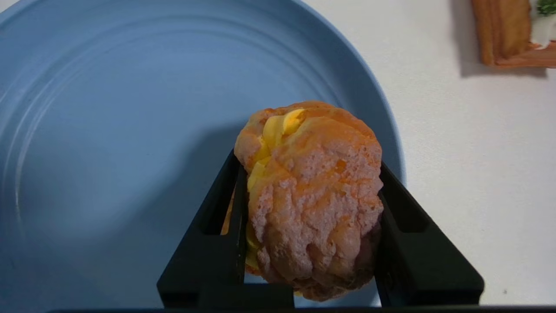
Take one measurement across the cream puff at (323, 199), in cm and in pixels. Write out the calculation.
True span ≈ 4.4 cm
Endpoints: (248, 208), (377, 194)
Span in pixels = √((377 − 248)² + (208 − 194)²) = 130 px
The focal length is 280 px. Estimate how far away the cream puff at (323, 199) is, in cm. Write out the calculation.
Depth = focal length × true span ÷ span in pixels = 280 × 4.4 ÷ 130 = 9.5 cm
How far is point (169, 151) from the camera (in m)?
0.145
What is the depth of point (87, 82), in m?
0.131
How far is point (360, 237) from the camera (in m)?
0.089
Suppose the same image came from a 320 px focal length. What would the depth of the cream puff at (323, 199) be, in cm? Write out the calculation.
Depth = focal length × true span ÷ span in pixels = 320 × 4.4 ÷ 130 = 10.8 cm
